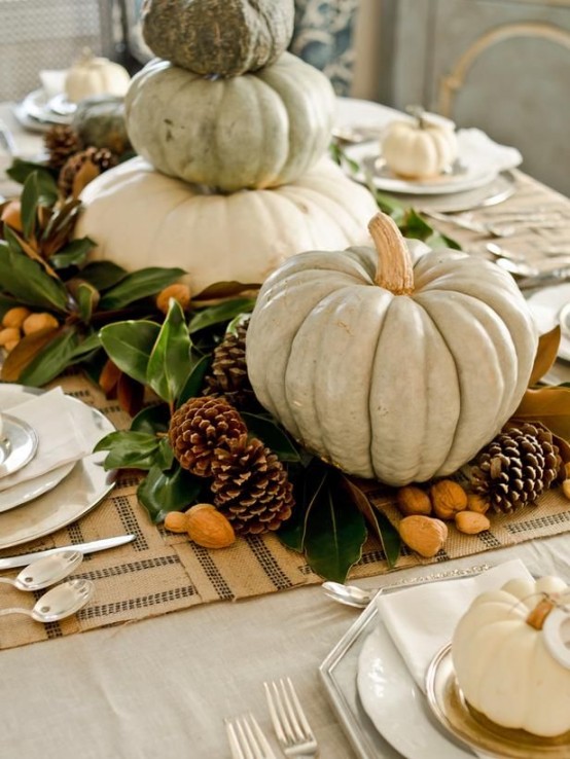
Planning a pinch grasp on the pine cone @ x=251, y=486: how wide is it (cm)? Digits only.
6.9
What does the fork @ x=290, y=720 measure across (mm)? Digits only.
24
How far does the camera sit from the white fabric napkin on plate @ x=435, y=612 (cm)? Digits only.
114.3
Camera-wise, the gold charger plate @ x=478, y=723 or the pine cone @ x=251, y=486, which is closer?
gold charger plate
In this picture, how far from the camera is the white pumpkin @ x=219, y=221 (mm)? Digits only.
1674
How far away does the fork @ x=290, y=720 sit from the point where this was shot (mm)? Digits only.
1085
